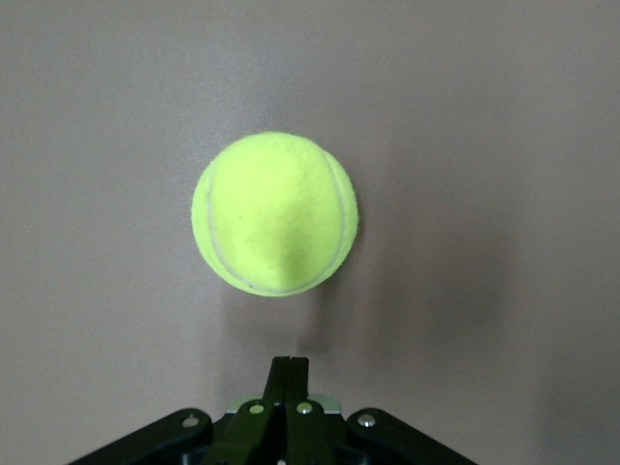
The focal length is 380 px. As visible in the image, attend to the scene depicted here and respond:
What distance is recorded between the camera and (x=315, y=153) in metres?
0.14

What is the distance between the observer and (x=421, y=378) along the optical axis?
7.05 inches

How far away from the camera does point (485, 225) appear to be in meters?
0.17

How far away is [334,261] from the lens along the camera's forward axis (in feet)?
0.49

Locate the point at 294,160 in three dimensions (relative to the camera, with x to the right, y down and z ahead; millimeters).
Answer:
(-7, -28, 136)

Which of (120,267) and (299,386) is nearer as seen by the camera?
(299,386)

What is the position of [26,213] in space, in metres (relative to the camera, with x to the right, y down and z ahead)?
(-0.131, -0.011, 0.171)

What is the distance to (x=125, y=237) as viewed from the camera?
172 millimetres

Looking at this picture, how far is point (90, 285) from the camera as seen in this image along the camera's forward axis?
0.570 ft

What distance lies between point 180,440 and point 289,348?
0.259 feet

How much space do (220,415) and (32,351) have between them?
94 mm

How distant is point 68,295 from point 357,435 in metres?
0.15

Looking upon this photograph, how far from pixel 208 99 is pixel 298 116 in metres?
0.04

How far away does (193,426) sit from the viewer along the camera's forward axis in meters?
0.11

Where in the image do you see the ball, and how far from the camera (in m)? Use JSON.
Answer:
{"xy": [274, 213], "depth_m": 0.133}

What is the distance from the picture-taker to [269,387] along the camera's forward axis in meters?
0.14

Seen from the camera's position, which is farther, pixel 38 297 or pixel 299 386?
pixel 38 297
